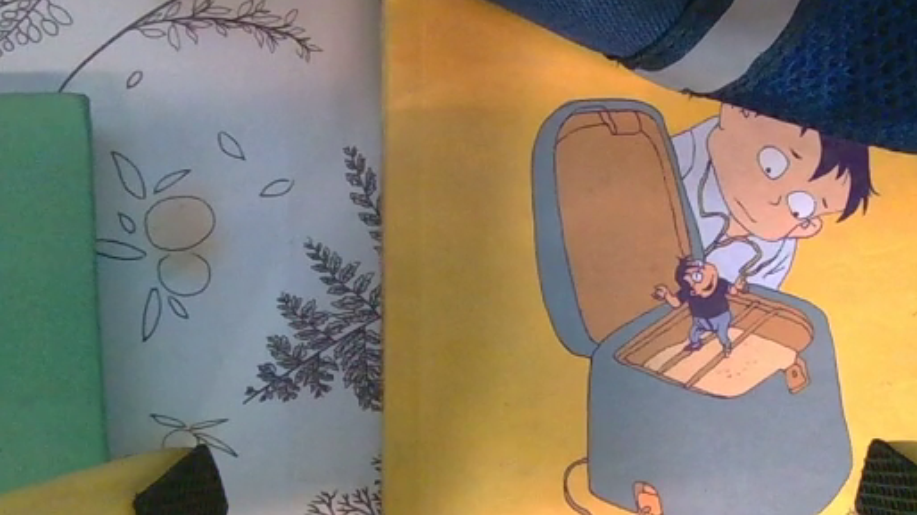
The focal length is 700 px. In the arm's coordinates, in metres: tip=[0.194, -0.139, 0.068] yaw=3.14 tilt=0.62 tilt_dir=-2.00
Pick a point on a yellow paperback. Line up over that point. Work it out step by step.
Yellow paperback: pixel (487, 332)
Going straight down, the gripper lands at: (475, 424)
Offset right in the image ≈ 0.002 m
Offset up in the image ≈ 0.017 m
Image right, in the arm's axes = (cos(yaw), sin(yaw)) = (cos(3.14), sin(3.14)) = (-1.000, 0.002)
Image up, in the arm's axes = (-sin(yaw), cos(yaw)) = (-0.002, -1.000)
Move = offset right × image right + offset up × image up = 0.002 × (-1.000, 0.002) + 0.017 × (-0.002, -1.000) = (-0.002, -0.017) m
Target = tip + move = (0.194, -0.139) + (-0.002, -0.017) = (0.192, -0.156) m
Length of the move = √((-0.002)² + (-0.017)²) = 0.017 m
Already lined up (within 0.02 m)? 0.017 < 0.02, so yes
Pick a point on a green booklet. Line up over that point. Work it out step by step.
Green booklet: pixel (22, 296)
Going straight down, the gripper lands at: (475, 424)
Offset right in the image ≈ -0.078 m
Offset up in the image ≈ 0.026 m
Image right, in the arm's axes = (cos(yaw), sin(yaw)) = (cos(3.14), sin(3.14)) = (-1.000, 0.002)
Image up, in the arm's axes = (-sin(yaw), cos(yaw)) = (-0.002, -1.000)
Move = offset right × image right + offset up × image up = -0.078 × (-1.000, 0.002) + 0.026 × (-0.002, -1.000) = (0.078, -0.026) m
Target = tip + move = (0.194, -0.139) + (0.078, -0.026) = (0.272, -0.165) m
Length of the move = √(0.078² + (-0.026)²) = 0.082 m
Already lined up (within 0.02 m)? 0.082 ≥ 0.02, so no
